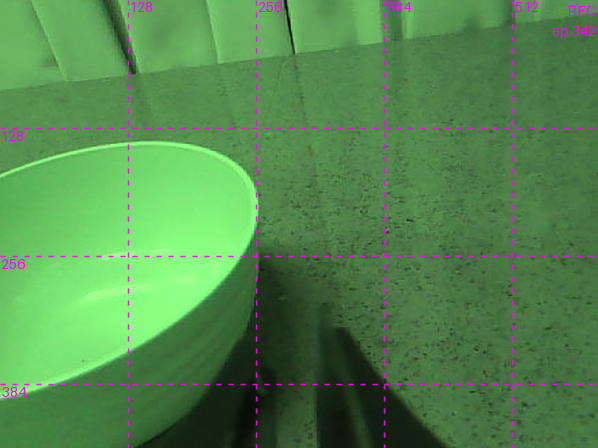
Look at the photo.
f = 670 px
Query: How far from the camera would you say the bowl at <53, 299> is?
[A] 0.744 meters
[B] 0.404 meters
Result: [B]
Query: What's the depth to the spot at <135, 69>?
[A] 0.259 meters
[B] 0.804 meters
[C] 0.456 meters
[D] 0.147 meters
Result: [B]
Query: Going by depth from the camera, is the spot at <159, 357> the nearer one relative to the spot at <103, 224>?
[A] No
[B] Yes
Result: [B]
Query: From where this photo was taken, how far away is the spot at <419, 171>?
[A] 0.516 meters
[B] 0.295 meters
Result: [A]
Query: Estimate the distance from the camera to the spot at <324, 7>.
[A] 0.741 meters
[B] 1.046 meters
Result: [A]
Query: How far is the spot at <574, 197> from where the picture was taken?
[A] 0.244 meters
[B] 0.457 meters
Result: [B]
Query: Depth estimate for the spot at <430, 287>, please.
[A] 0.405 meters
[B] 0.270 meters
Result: [A]
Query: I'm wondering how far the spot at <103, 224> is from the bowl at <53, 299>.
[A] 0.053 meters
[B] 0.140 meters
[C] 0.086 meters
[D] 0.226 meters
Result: [A]
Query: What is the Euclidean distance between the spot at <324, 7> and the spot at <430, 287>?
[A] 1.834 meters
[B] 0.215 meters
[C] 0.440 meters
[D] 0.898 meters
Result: [C]
